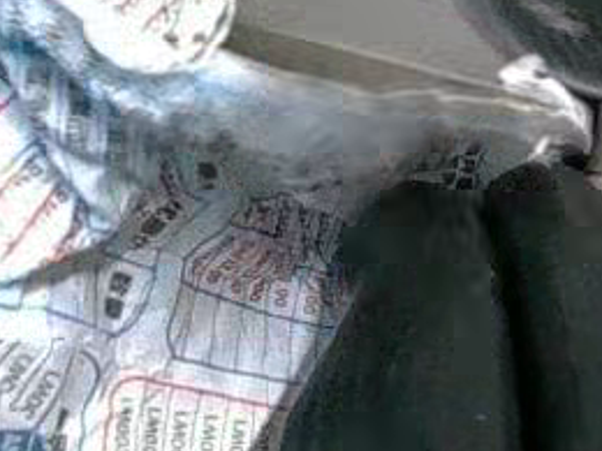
**What is the distance between the camera and the spot at (327,132)?**
95 millimetres.

**Tell me the distance between the camera and the spot at (200,329).**
110 millimetres.

**What is the depth value of the spot at (265,225)?**
102 millimetres.

**Give me the depth of the spot at (475,241).**
77 millimetres.

**How far are the spot at (265,225) and the spot at (285,151) from each other?**
10 millimetres.

